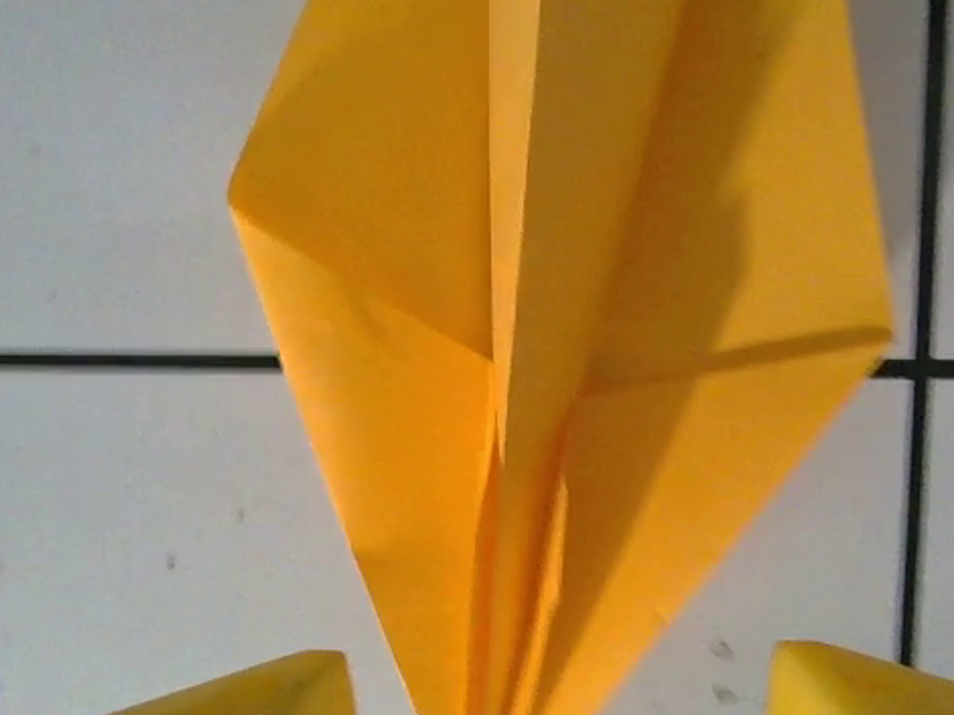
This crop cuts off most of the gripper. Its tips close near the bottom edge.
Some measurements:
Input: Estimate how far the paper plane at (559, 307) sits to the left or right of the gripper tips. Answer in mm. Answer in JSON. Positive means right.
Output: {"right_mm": 1}
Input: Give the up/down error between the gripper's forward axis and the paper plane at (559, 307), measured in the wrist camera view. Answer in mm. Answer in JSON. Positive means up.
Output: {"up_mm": 25}
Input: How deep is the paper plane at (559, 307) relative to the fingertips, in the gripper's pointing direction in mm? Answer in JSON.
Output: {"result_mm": 59}
